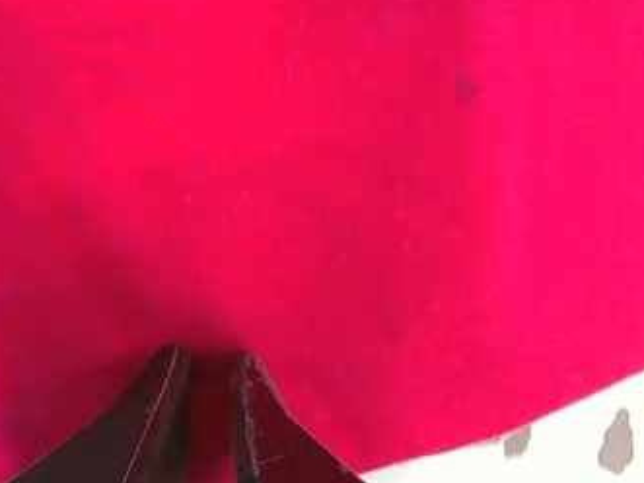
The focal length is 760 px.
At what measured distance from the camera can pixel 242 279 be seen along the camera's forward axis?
5.86 inches

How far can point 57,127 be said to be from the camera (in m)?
0.13

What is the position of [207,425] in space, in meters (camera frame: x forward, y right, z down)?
(0.153, -0.024, 0.038)

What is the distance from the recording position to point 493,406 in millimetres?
183

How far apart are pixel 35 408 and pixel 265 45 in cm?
8.0

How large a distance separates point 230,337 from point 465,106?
0.07 meters

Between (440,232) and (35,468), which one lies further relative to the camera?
(440,232)

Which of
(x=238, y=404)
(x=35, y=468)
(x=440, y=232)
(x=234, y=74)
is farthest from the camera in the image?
(x=440, y=232)

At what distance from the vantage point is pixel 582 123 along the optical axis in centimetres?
16.8

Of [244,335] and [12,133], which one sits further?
[244,335]

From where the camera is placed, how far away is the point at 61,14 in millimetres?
126

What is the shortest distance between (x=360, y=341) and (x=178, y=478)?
0.172 feet

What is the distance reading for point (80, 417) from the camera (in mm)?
143

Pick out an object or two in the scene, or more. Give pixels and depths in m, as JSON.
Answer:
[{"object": "cloth", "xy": [355, 63], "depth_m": 0.146}]

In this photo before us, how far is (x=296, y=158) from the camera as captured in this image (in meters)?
0.15

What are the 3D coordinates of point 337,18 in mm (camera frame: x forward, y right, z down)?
(144, 3, -42)

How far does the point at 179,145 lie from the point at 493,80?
6.5 cm

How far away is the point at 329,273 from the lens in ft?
0.51
